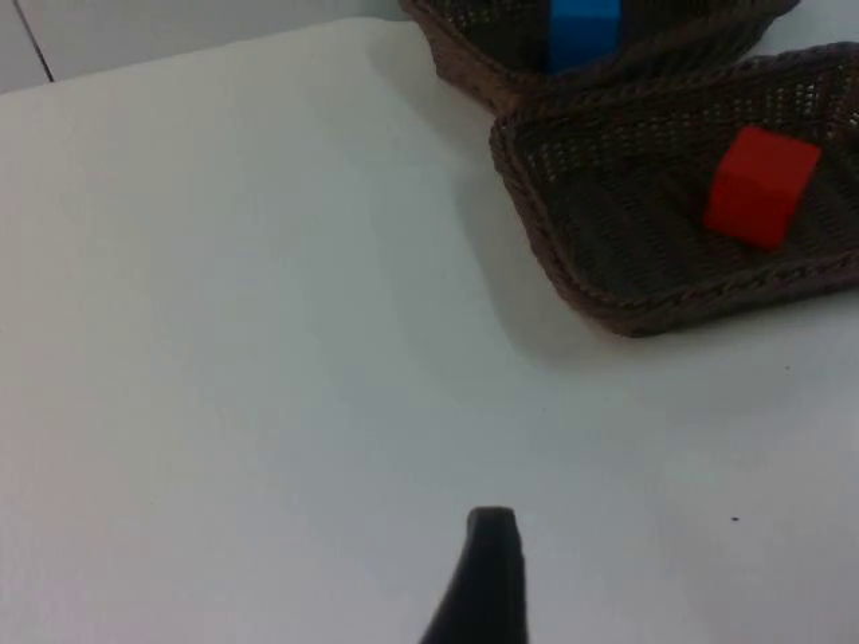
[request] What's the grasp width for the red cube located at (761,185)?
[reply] 5.0 cm.
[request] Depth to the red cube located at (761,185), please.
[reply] 49.4 cm.
